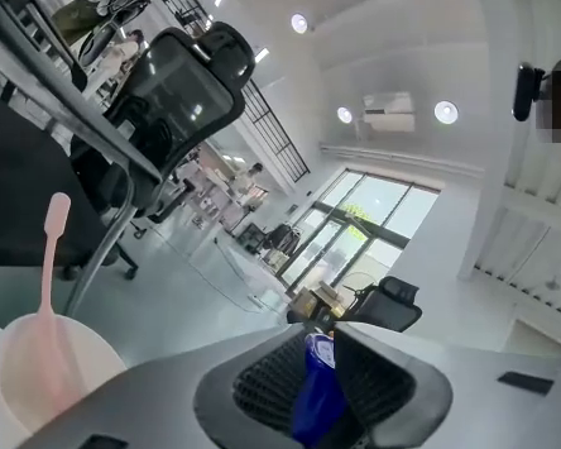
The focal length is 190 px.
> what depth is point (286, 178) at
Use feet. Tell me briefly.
I'd say 20.8 ft.
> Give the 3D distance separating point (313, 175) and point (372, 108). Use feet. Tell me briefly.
~9.9 ft
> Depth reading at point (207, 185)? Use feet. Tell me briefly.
It's 6.2 ft away.
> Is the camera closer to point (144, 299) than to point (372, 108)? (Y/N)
Y.
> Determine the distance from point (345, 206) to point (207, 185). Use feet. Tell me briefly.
About 14.0 ft.
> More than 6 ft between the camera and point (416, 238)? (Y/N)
Y.
